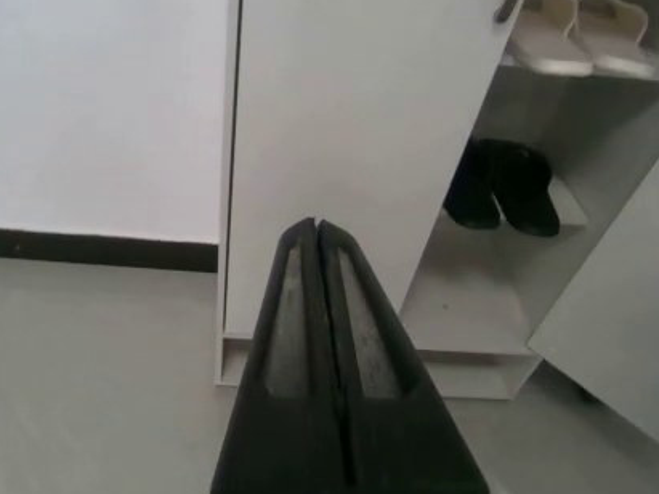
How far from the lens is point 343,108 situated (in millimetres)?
502

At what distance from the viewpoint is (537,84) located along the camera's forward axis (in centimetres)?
81.4

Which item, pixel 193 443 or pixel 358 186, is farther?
pixel 193 443

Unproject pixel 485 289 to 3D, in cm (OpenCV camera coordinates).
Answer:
(25.5, 7.1, 90.6)

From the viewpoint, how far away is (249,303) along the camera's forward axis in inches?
26.36

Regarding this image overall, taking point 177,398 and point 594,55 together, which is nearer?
point 594,55

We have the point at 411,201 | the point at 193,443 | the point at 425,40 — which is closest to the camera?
the point at 425,40

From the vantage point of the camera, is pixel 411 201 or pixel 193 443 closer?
pixel 411 201

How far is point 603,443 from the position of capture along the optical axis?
89.2 cm

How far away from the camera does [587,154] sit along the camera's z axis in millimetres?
757

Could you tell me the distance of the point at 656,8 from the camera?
661 millimetres

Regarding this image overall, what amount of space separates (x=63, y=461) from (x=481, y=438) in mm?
633

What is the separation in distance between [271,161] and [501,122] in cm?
47.0

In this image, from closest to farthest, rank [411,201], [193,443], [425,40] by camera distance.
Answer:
[425,40], [411,201], [193,443]

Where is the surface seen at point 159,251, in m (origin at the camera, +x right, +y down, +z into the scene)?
(-0.315, 0.007, 0.943)

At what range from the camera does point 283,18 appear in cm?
43.6

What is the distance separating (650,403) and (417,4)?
0.607 meters

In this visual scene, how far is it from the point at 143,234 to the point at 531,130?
0.675 metres

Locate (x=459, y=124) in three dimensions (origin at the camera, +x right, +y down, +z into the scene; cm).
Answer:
(12.5, -12.1, 53.6)

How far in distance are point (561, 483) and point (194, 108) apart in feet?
2.621

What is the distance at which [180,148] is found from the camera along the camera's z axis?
2.694ft

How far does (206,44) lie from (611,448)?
0.887 meters

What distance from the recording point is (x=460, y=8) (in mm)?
457
